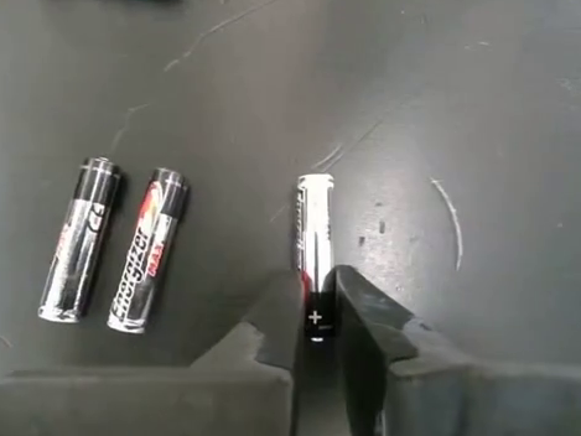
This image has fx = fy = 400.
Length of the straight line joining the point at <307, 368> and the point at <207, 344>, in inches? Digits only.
1.1

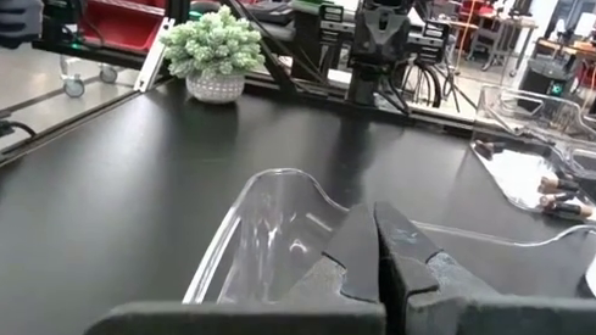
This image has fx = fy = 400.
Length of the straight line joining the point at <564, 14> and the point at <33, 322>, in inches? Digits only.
221.5

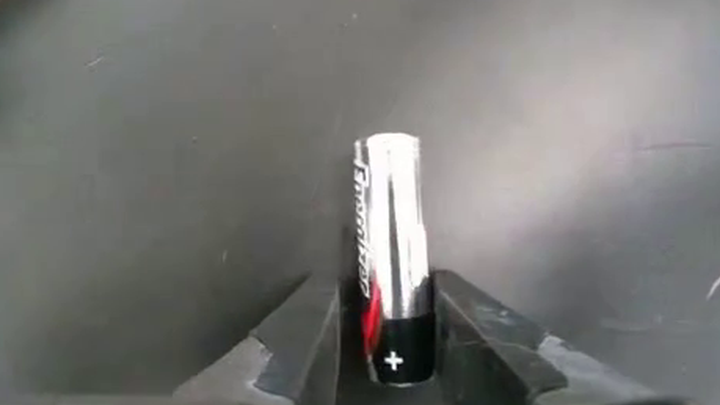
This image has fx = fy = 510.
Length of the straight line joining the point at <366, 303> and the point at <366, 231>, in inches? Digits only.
0.6

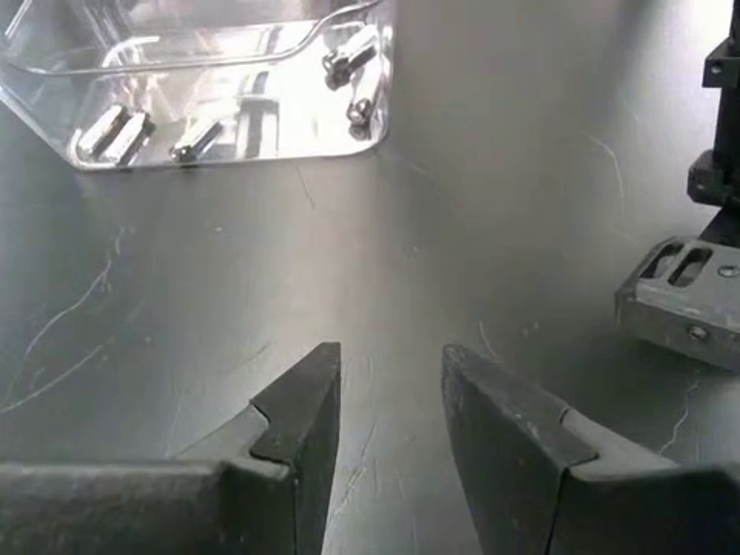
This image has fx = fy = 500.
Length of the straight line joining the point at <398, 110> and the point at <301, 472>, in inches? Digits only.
13.5

